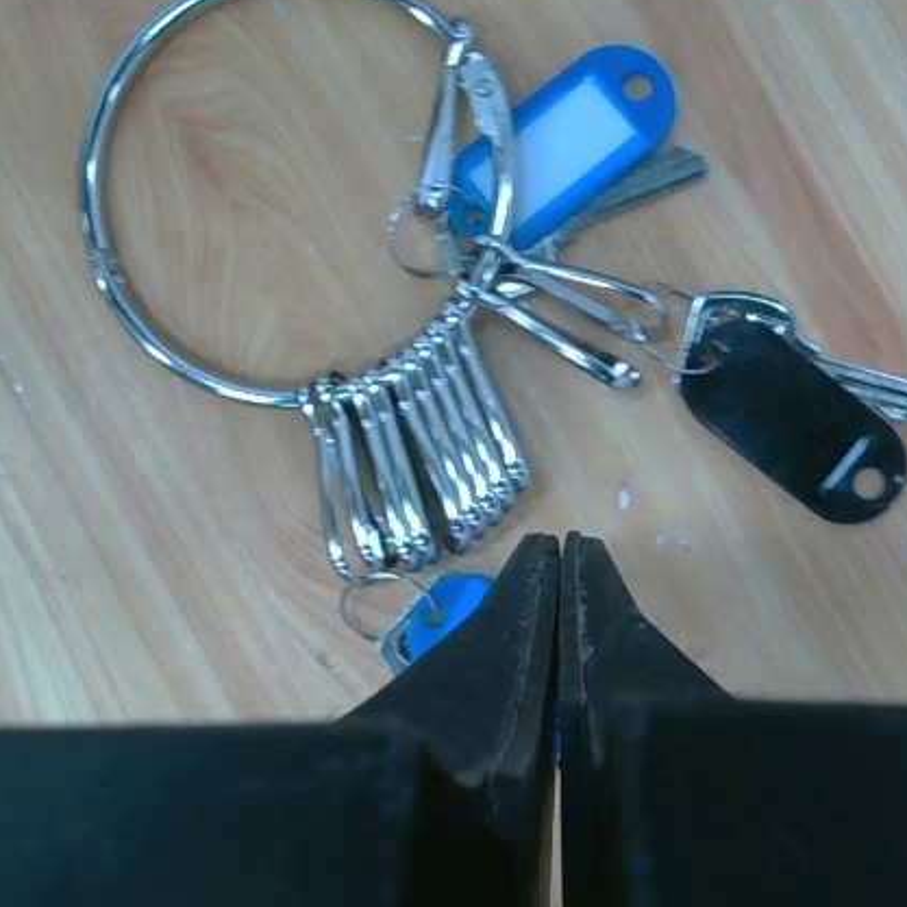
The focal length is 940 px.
Check this for me: is the black tag located at 771,403 narrower than 4 centimeters? (yes/no)
yes

Horizontally, relative to the black tag located at 771,403, is the blue tag located at 592,120 left or right in the picture?
left

Which vertical direction in the frame gets the blue tag located at 592,120 over to the black tag located at 771,403?
down

